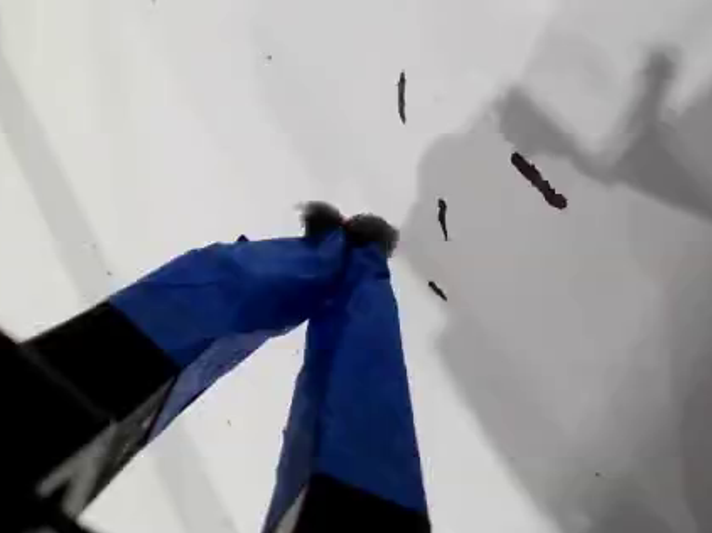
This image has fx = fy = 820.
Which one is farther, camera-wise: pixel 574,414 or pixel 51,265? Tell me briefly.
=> Pixel 51,265 is farther.
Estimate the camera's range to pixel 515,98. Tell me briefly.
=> That's 17.8 cm.
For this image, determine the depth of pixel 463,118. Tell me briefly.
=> Around 18.7 cm.
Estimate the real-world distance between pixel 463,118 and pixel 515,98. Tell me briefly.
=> 1.4 cm or so.
